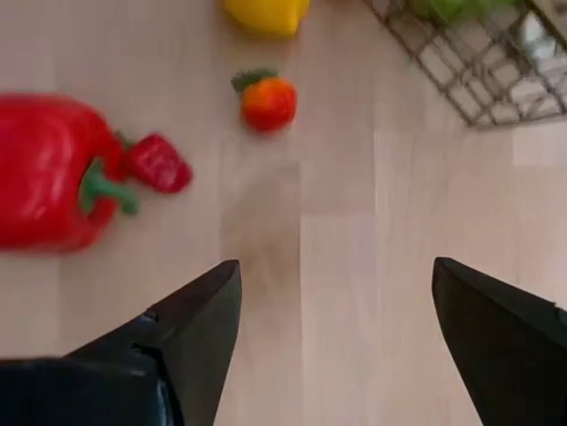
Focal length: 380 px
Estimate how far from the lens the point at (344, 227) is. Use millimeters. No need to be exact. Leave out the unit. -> 240
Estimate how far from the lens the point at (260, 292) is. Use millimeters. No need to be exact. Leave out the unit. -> 235
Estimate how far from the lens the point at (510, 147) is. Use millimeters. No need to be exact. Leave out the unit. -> 249
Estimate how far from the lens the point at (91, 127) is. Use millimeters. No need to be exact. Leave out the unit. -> 186
